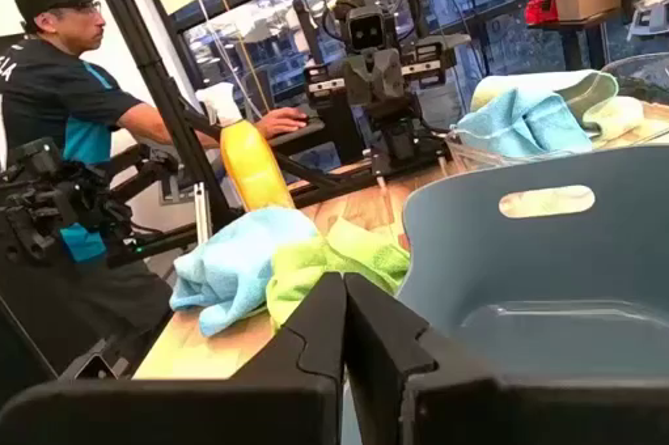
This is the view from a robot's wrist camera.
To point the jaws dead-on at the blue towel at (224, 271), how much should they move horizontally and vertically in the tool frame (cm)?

10.6 centimeters to the left, 17.6 centimeters down.

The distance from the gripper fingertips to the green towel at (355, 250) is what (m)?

0.318 meters.

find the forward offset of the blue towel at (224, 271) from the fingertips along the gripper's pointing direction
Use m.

0.341 meters.

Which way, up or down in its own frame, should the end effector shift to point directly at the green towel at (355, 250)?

Down.

